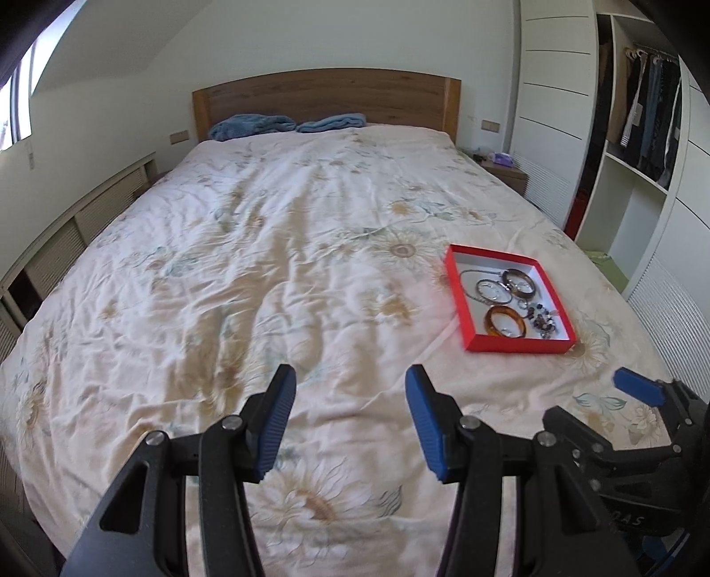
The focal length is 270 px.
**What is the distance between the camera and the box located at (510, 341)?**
326 millimetres

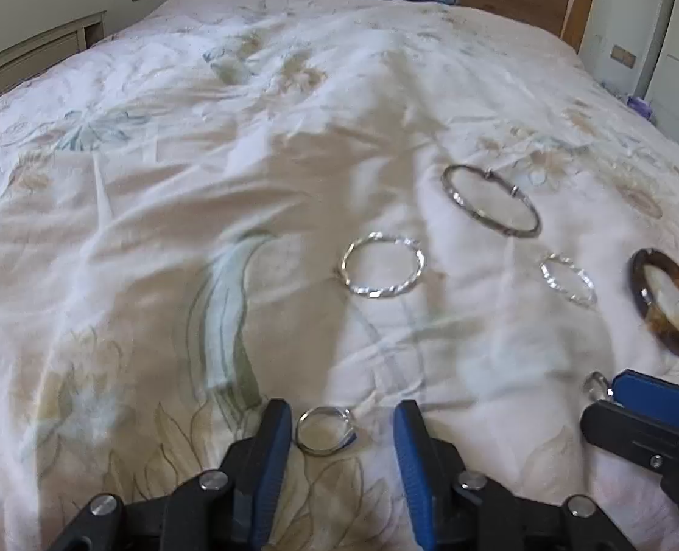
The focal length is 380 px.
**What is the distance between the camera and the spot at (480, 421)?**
118 millimetres

